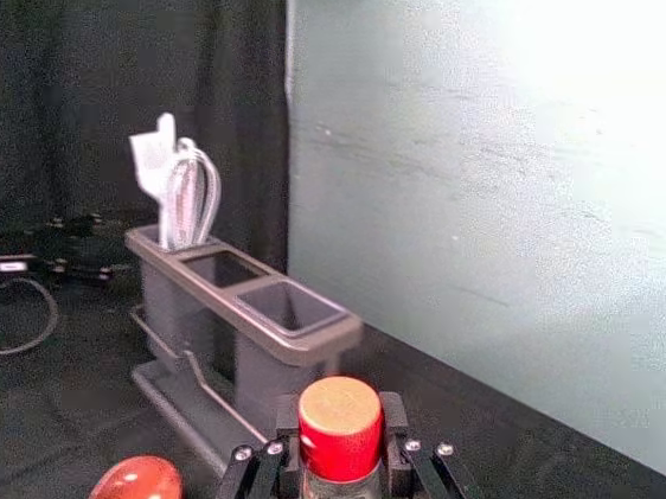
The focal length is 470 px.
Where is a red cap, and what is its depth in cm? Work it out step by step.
Position in the image: (338, 409)
Endpoints: (340, 377), (340, 481)
Apparent size = 481 − 377 = 104 px
Actual size ≈ 3.0 cm
Depth = focal length × actual size ÷ apparent size = 470 × 3.0 ÷ 104 = 13.6 cm
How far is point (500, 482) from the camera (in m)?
0.381
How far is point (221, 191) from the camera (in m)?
1.080
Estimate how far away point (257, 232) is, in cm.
111.9
